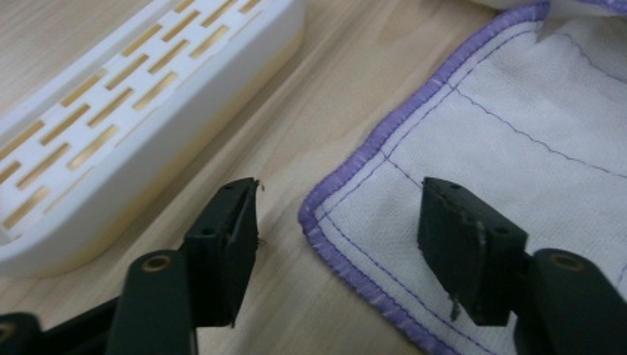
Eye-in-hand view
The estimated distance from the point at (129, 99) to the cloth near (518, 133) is 14.9 cm.
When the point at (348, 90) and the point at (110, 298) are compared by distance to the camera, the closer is the point at (110, 298).
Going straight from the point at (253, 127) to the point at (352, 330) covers 8.5 cm.
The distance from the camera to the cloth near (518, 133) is 11.5 cm.
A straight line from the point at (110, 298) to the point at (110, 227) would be 2.4 cm long.
